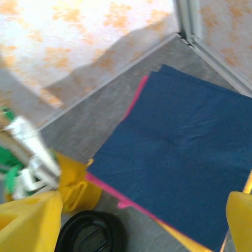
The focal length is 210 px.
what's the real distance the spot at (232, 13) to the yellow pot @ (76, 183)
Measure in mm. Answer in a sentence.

It comes to 368 millimeters.

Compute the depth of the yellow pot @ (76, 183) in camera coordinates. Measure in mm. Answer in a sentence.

It's about 299 millimeters away.

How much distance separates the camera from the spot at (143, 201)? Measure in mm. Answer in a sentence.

The depth is 272 millimeters.

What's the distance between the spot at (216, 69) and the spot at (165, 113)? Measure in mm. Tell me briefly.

Best guess: 161 millimeters.

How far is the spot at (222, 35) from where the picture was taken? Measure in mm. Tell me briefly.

389 millimeters from the camera.

